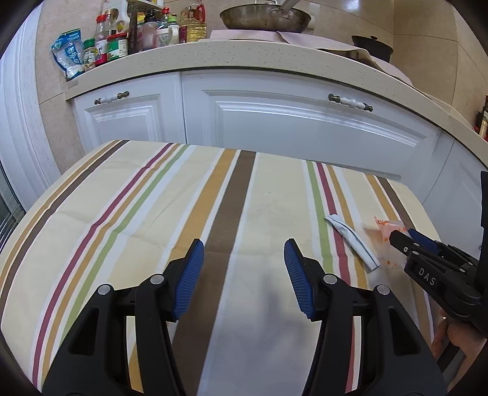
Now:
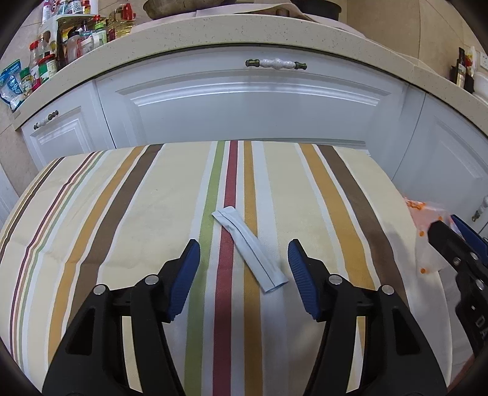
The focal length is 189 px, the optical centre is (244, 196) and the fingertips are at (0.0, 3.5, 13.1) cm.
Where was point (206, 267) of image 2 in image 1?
[329, 256]
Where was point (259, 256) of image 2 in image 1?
[367, 250]
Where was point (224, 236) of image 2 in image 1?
[336, 234]
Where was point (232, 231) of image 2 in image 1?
[344, 231]
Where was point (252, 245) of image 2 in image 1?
[362, 242]
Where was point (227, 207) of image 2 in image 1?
[333, 215]
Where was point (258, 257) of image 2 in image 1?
[367, 250]
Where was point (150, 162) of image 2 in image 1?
[250, 166]
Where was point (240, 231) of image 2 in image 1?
[350, 232]
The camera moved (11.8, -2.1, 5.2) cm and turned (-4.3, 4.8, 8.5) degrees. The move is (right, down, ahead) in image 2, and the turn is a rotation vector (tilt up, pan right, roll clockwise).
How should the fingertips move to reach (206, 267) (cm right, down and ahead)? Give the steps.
In image 1: (329, 256)
Lens distortion: too large to triangulate
Depth ≈ 14.5 cm
Right of the camera ≈ -3.2 cm
Down from the camera ≈ 5.8 cm
Offset = (right, down, depth) - fingertips = (-3.2, 5.8, 14.5) - (0.0, 3.5, 13.1) = (-3.2, 2.3, 1.4) cm
Between the fingers? no
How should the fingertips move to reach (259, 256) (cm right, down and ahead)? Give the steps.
In image 1: (367, 250)
Lens distortion: too large to triangulate
Depth ≈ 14.2 cm
Right of the camera ≈ 1.1 cm
Down from the camera ≈ 4.7 cm
Offset = (right, down, depth) - fingertips = (1.1, 4.7, 14.2) - (0.0, 3.5, 13.1) = (1.1, 1.2, 1.1) cm
Between the fingers? maybe
